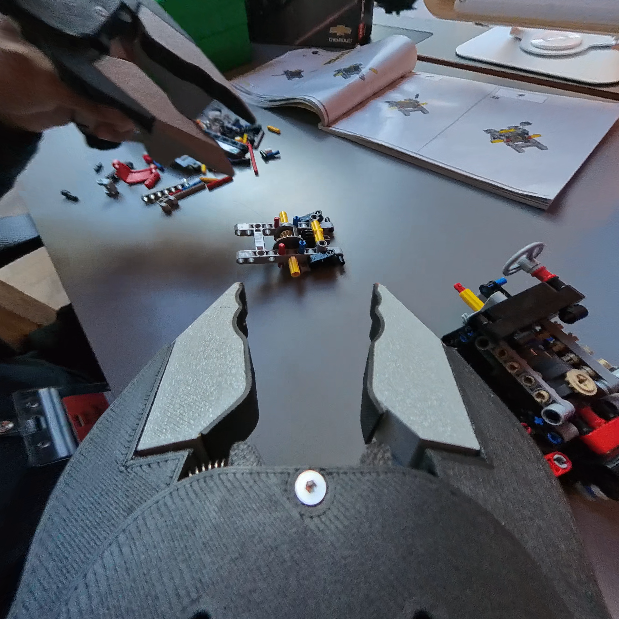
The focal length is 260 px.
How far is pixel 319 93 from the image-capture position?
1.102 feet

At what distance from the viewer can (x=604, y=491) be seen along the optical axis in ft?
0.364

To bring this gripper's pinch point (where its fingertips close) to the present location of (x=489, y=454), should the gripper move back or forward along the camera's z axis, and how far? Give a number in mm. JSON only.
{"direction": "back", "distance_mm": 93}

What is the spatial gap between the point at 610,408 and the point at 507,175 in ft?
0.721

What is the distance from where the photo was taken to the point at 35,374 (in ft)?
0.721

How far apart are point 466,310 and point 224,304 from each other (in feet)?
0.543

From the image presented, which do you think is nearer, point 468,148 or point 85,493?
point 85,493

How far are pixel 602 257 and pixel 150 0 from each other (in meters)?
0.394

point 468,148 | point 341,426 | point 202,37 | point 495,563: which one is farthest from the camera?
point 202,37

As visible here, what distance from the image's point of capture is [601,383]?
0.123m

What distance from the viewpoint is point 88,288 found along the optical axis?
0.780ft

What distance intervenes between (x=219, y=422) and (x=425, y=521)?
1.89 inches

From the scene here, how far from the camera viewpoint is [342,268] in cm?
21.8

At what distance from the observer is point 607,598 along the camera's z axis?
0.109 m

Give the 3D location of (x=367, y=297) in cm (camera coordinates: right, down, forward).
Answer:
(4.4, -0.9, 20.0)

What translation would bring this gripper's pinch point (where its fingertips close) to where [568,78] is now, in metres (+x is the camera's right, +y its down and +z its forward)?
(0.339, -0.288, 0.187)

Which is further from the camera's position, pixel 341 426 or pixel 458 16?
pixel 458 16

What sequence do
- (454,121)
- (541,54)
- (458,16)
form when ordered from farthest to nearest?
(541,54) → (458,16) → (454,121)

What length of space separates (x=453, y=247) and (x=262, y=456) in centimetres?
21.1

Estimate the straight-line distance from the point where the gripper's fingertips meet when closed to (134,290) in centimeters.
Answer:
17.2

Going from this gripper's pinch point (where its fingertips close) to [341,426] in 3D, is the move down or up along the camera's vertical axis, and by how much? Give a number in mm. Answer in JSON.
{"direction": "down", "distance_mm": 84}

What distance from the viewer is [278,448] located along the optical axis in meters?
0.153

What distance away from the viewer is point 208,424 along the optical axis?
6.5cm

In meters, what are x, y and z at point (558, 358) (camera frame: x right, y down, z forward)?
(0.126, 0.025, 0.132)

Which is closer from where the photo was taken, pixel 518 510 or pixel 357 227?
pixel 518 510

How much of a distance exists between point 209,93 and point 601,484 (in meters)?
0.361

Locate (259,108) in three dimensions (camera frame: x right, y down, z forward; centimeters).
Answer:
(-7.6, -30.4, 39.2)
